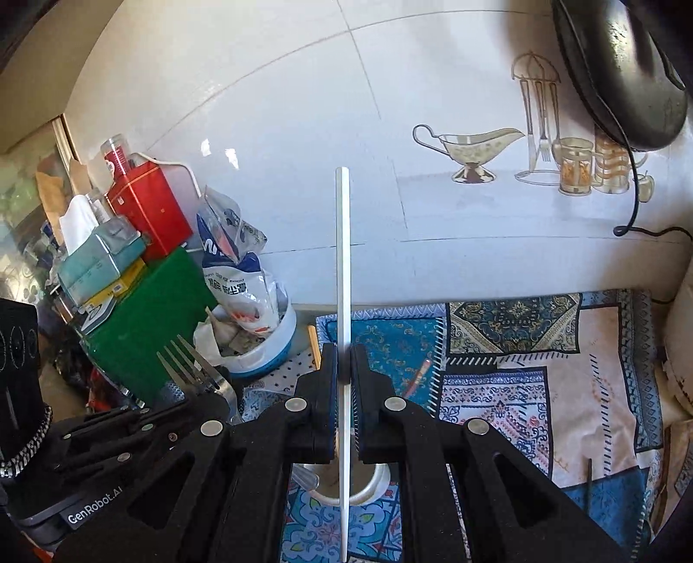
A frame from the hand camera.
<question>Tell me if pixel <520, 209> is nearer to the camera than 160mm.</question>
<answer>no</answer>
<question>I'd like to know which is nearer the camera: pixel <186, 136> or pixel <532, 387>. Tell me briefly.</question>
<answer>Pixel <532, 387> is closest.</answer>
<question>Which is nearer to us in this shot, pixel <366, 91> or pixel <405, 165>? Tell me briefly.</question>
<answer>pixel <366, 91></answer>
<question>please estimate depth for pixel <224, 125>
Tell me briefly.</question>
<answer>Looks like 325mm.</answer>
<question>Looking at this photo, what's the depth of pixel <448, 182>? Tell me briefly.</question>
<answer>It's about 295mm away.</answer>
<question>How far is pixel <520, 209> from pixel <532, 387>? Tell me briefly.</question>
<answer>Straight line: 256mm.</answer>
